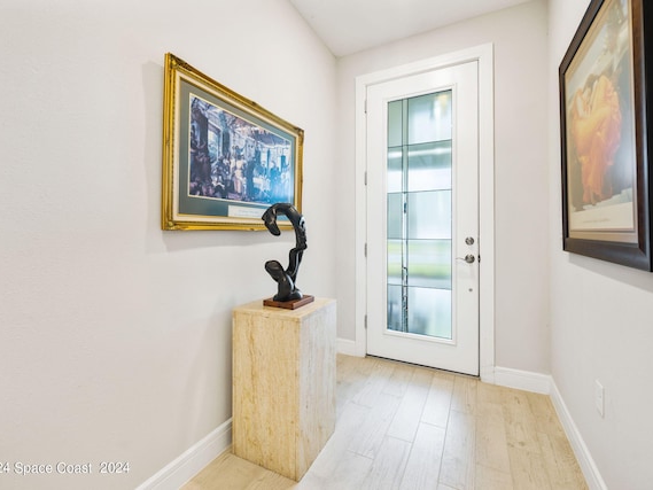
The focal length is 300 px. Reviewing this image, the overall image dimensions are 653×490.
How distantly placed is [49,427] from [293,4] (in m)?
2.60

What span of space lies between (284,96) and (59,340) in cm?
176

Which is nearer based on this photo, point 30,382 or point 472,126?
point 30,382

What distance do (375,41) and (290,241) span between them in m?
1.85

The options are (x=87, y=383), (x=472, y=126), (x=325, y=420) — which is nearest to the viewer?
(x=87, y=383)

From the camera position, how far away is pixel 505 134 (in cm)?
212

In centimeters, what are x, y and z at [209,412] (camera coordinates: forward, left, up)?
(147, 56, -80)

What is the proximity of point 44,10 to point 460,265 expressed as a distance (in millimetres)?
2440

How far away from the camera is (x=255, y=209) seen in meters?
1.74

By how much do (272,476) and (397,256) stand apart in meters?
1.72

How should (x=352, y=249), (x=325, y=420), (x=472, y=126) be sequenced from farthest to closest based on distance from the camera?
(x=352, y=249) → (x=472, y=126) → (x=325, y=420)

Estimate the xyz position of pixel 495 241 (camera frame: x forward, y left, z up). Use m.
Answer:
(2.16, -1.22, 0.03)

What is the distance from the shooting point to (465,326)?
2.25 meters

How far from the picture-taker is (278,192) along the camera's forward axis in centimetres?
195

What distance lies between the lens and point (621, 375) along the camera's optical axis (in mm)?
1004

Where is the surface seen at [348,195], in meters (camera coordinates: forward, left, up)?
(2.71, -0.20, 0.44)

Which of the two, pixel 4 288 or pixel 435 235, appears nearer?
pixel 4 288

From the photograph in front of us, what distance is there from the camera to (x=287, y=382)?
1.34 m

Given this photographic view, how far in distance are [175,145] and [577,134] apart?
1.82m

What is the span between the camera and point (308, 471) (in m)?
1.37

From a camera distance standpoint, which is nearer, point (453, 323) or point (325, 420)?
point (325, 420)

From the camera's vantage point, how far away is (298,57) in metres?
2.20

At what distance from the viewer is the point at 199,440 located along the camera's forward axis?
55.5 inches
